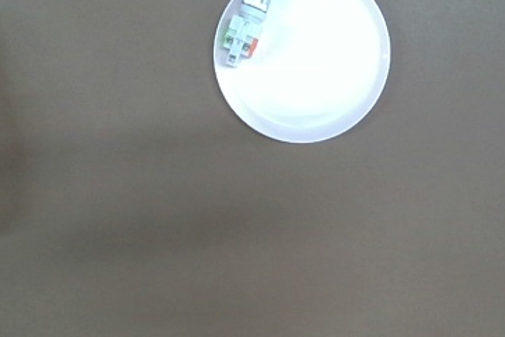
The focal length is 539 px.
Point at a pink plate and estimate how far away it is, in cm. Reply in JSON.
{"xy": [322, 77], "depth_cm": 58.1}
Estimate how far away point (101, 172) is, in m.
0.612
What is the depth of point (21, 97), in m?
0.598
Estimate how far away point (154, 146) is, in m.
0.605
